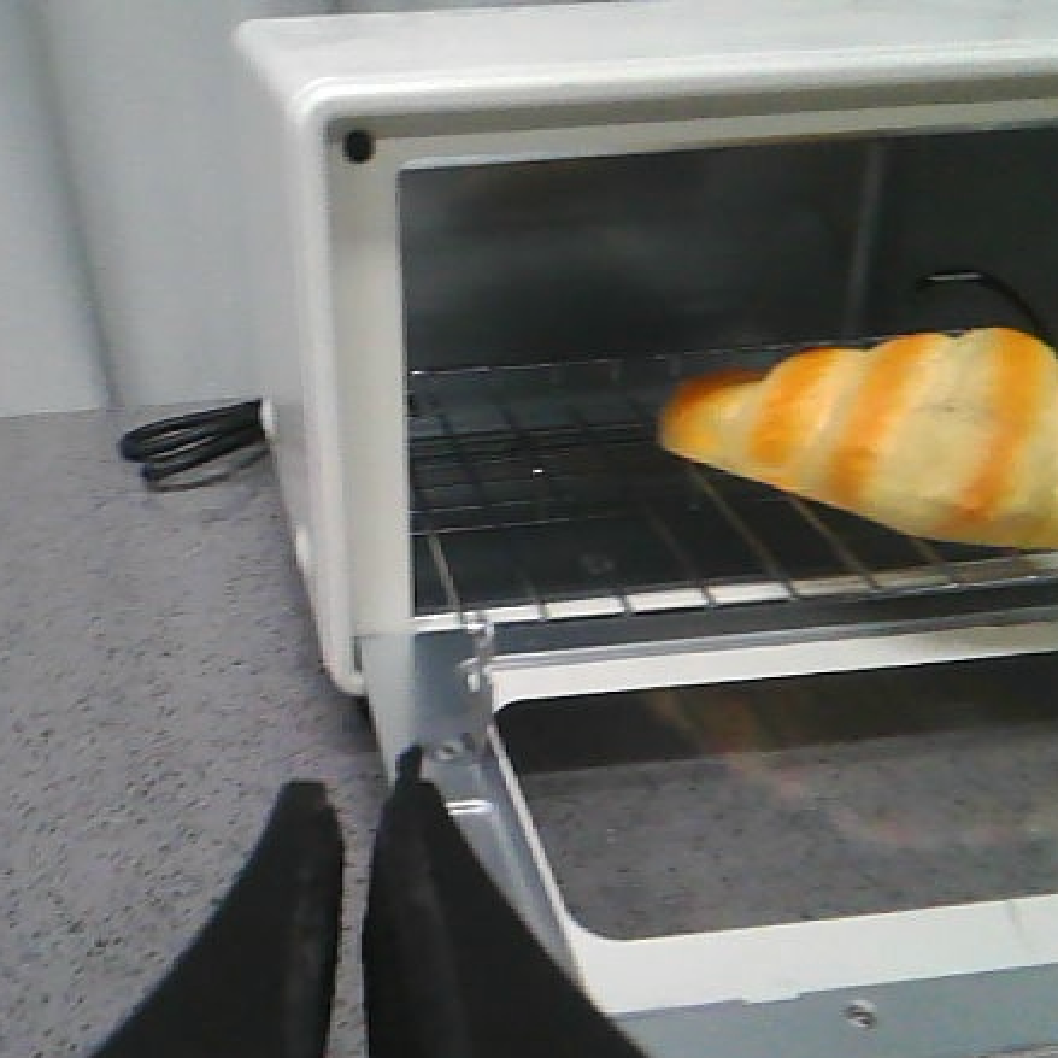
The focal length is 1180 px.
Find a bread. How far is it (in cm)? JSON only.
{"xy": [912, 435], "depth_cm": 32.6}
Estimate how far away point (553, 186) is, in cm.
51.2
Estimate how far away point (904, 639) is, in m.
0.361
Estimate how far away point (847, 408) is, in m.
0.338
